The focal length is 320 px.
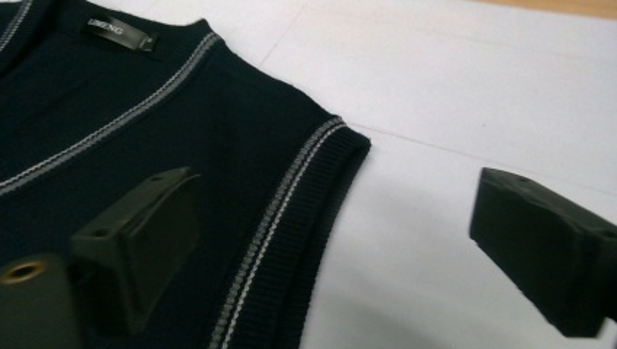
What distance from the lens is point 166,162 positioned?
159 millimetres

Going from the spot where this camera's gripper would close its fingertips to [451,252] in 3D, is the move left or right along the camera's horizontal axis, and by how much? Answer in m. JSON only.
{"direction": "right", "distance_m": 0.053}

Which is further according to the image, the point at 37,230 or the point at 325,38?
the point at 325,38

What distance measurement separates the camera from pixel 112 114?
0.179 metres

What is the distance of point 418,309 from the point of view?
0.124m

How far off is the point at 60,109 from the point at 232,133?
0.106m

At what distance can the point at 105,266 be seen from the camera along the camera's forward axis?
0.061 meters

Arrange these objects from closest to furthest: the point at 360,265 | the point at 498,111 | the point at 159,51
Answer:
the point at 360,265
the point at 498,111
the point at 159,51

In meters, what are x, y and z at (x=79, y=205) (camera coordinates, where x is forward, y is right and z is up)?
(0.147, -0.107, -0.015)

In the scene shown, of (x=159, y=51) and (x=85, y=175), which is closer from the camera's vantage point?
(x=85, y=175)

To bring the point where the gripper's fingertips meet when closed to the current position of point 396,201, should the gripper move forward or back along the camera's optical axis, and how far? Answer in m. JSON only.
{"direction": "forward", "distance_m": 0.037}

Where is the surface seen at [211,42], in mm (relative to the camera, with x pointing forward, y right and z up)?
(208, -63, 87)

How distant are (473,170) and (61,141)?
21.5cm

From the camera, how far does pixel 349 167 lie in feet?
0.511

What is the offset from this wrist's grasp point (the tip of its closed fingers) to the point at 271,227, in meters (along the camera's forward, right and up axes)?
(0.024, -0.025, -0.017)

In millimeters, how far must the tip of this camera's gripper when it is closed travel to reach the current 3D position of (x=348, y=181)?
41

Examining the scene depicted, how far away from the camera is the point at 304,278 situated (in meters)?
0.130

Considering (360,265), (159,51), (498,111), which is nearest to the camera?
(360,265)

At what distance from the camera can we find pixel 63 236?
0.451 feet

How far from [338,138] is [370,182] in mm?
27

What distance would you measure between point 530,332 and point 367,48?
17.5 centimetres

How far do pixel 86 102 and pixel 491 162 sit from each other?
0.227 metres

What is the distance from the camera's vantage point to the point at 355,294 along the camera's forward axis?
0.418 ft

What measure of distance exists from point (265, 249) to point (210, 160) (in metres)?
0.056

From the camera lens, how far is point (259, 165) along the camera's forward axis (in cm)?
15.5

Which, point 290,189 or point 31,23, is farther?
point 31,23

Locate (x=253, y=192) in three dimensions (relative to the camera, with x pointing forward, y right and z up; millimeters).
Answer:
(147, -25, -9)
